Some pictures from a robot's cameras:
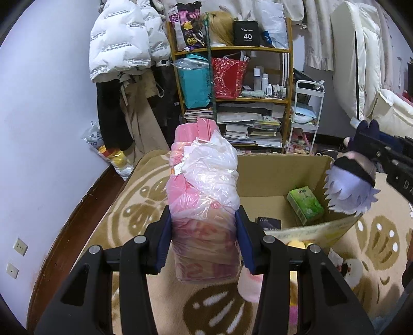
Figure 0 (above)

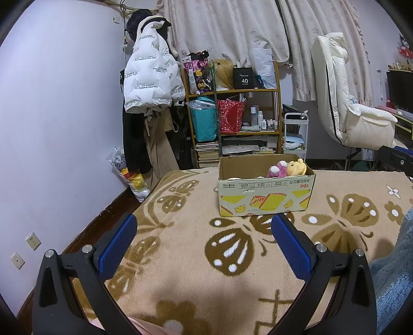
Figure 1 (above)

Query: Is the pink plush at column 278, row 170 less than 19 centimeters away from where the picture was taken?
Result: no
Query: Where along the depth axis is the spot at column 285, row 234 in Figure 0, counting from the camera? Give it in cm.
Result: Seen from the camera, the spot at column 285, row 234 in Figure 0 lies at a depth of 15.3 centimeters.
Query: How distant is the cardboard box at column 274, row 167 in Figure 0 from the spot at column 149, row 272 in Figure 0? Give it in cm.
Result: The 3D distance between the spot at column 149, row 272 in Figure 0 and the cardboard box at column 274, row 167 in Figure 0 comes to 26.7 centimeters.
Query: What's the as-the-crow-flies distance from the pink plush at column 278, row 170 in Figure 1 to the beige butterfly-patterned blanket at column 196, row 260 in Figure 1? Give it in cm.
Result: The estimated distance from the beige butterfly-patterned blanket at column 196, row 260 in Figure 1 to the pink plush at column 278, row 170 in Figure 1 is 26.1 centimeters.
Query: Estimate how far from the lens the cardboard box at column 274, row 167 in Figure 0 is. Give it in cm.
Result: Along the camera's viewing axis, the cardboard box at column 274, row 167 in Figure 0 is 27.3 centimeters out.
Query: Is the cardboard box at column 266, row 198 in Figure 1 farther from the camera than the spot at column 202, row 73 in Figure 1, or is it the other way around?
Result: Comparing how far the cardboard box at column 266, row 198 in Figure 1 and the spot at column 202, row 73 in Figure 1 are from the camera, the farther is the spot at column 202, row 73 in Figure 1.
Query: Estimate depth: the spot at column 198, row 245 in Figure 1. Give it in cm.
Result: The spot at column 198, row 245 in Figure 1 is at a depth of 32.8 centimeters.
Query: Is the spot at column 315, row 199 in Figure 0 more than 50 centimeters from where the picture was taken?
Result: no
